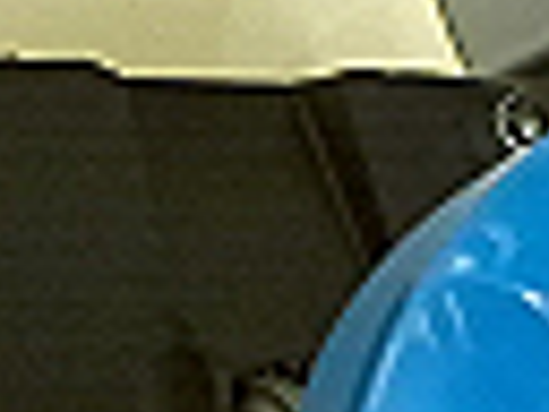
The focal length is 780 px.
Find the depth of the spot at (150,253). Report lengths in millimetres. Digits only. 501
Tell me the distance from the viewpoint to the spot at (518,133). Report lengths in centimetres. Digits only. 73.3
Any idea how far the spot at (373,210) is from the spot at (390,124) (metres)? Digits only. 0.085
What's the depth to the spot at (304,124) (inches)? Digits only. 26.8
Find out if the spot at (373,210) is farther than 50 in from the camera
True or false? false
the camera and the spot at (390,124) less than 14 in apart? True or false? false
